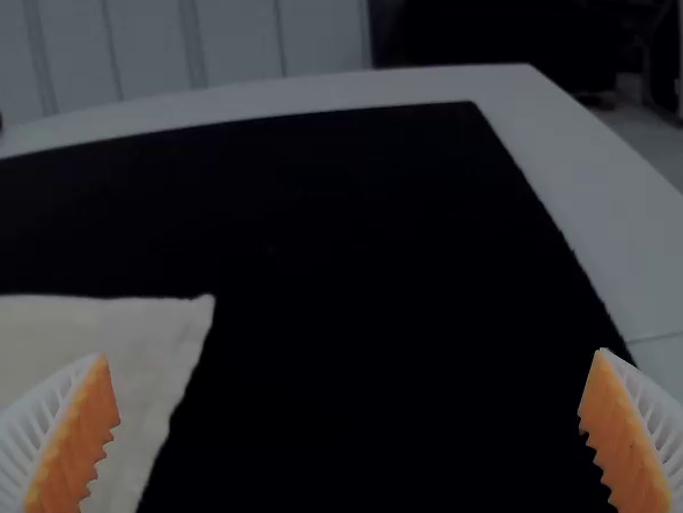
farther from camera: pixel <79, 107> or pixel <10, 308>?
pixel <79, 107>
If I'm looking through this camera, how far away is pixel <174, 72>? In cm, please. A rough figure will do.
346 cm
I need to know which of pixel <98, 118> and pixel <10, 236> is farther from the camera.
pixel <98, 118>
